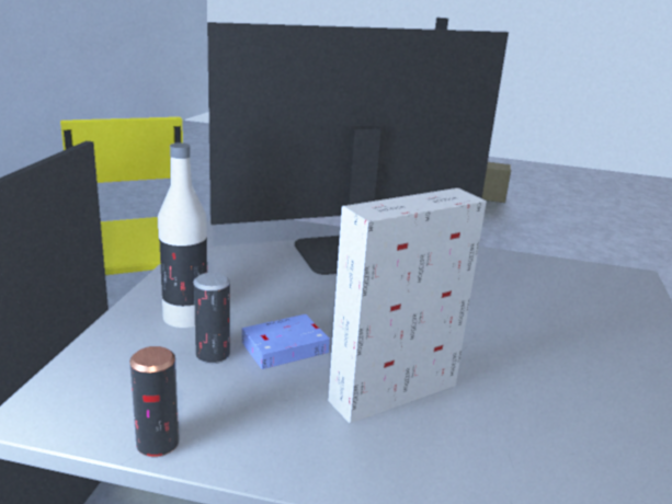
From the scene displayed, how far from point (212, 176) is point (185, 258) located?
9.41 inches

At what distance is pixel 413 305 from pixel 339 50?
56.9 cm

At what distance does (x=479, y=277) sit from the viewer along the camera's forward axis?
1358 mm

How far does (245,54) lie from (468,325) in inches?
24.49

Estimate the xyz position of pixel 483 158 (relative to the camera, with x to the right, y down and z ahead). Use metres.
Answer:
(0.320, -0.202, 1.434)

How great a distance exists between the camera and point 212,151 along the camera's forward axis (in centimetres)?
122.4

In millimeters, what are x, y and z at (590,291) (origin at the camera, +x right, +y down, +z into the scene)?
(510, 80, 1330)

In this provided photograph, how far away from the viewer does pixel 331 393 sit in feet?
3.08

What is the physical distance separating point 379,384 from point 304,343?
17.1 cm

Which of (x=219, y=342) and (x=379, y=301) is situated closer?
(x=379, y=301)

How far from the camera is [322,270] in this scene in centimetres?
132.1

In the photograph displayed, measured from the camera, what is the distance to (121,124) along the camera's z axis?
7.830 ft

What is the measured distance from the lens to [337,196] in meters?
1.35

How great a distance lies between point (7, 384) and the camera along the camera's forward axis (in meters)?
1.44

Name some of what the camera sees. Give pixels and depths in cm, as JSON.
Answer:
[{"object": "monitor", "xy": [344, 119], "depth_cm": 128.8}, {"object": "bottle", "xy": [181, 241], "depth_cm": 104.5}, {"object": "box", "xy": [284, 341], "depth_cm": 103.7}, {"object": "can", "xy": [155, 400], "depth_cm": 78.6}]

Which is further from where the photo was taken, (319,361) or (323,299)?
(323,299)

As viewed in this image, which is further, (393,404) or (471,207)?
(393,404)

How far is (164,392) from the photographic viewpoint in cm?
78.9
